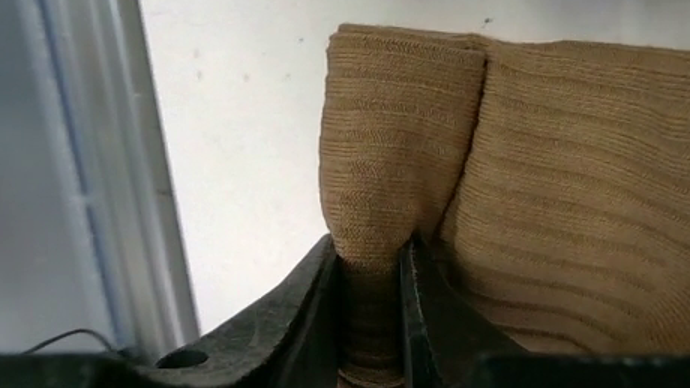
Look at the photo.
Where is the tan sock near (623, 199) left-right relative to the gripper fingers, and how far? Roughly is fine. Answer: Right by 0.05 m
